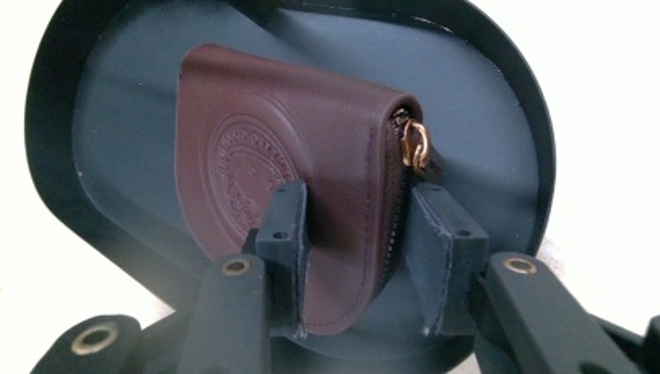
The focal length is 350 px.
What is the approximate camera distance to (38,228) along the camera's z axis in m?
0.26

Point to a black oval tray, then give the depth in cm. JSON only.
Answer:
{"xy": [54, 132], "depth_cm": 23.4}

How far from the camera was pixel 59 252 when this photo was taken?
24.3cm

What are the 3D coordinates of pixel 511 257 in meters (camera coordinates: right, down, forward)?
(0.037, 0.015, 0.073)

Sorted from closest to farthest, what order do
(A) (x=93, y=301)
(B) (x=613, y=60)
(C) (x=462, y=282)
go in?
(C) (x=462, y=282)
(B) (x=613, y=60)
(A) (x=93, y=301)

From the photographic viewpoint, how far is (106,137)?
231mm

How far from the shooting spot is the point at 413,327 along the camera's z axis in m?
0.14

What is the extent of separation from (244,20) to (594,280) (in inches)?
7.53

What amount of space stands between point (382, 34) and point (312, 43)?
0.03m

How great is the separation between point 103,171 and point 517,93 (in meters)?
0.24

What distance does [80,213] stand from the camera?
0.700 feet

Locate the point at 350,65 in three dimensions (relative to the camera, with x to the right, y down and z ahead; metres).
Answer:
(0.009, -0.054, 0.157)

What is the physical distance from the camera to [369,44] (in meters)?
0.15

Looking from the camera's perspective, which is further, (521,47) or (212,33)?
(212,33)

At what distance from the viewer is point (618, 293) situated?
0.11 metres

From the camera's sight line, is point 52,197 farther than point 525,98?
Yes

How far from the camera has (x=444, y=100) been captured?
0.454 ft

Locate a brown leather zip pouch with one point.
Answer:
(290, 132)

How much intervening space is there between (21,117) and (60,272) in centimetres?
13.9
